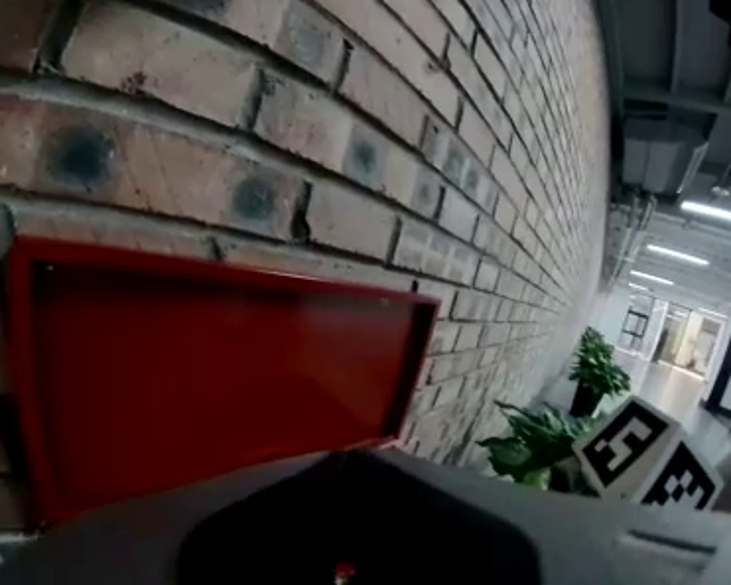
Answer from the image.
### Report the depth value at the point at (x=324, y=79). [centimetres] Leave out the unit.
20.3

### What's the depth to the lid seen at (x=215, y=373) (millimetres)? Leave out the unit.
189

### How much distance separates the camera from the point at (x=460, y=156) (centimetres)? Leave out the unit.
36.5

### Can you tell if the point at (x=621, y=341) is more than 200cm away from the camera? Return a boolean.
True

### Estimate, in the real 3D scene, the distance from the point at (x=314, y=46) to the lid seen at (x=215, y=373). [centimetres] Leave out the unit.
25.2

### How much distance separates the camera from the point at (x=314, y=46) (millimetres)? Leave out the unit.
188

